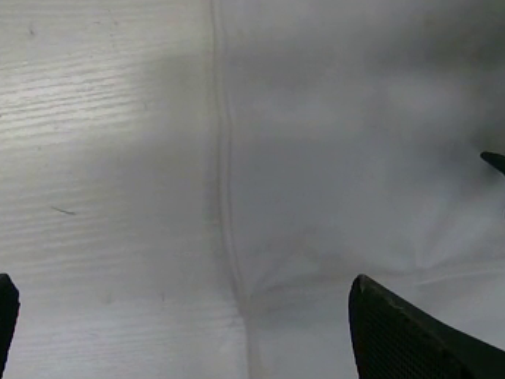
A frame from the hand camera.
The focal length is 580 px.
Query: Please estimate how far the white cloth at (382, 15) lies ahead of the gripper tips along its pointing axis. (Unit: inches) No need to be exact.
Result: 7
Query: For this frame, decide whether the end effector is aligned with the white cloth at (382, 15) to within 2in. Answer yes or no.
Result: no
